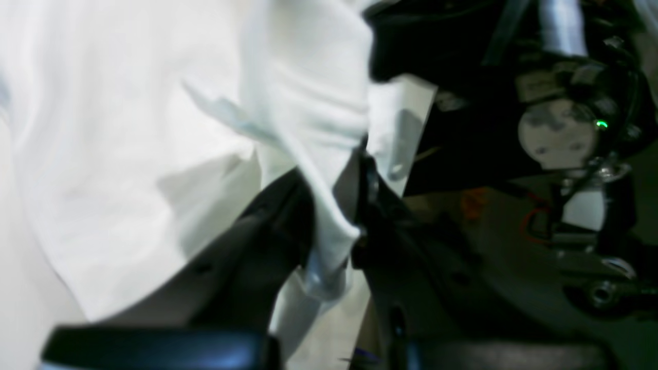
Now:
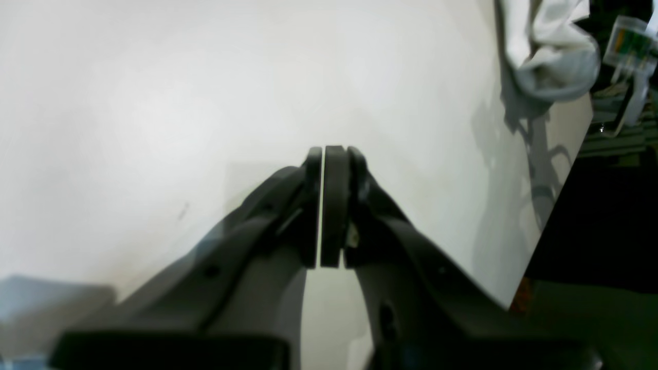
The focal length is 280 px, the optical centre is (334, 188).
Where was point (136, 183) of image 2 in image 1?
out of view
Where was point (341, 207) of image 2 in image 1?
moved
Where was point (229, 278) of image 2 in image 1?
on the gripper
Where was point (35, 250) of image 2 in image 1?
out of view
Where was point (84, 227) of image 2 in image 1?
out of view
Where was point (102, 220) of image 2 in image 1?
out of view
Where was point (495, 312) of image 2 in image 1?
on the gripper
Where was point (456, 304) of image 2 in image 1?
on the gripper
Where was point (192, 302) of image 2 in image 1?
on the gripper
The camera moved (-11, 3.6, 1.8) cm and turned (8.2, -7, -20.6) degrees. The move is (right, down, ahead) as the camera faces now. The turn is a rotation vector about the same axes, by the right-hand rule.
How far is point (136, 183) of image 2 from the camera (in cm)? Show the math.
In image 1: out of view, so can't triangulate
Estimated depth ≈ 9.3 cm
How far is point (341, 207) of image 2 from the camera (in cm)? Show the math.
In image 1: it moved, so can't triangulate
Estimated depth ≈ 9.7 cm
